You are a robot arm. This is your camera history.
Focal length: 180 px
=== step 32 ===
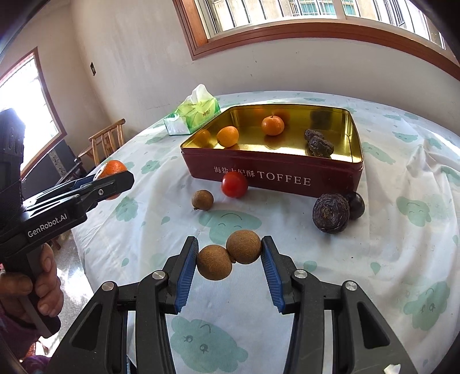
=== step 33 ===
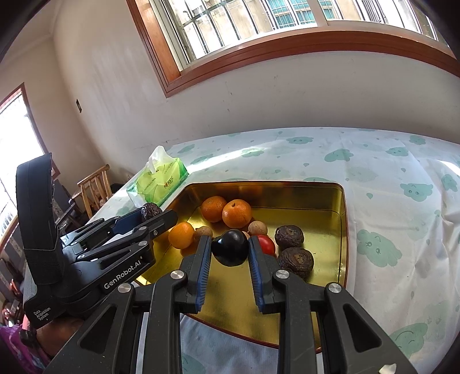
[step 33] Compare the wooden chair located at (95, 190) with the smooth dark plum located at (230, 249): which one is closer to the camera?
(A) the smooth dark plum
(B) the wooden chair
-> (A) the smooth dark plum
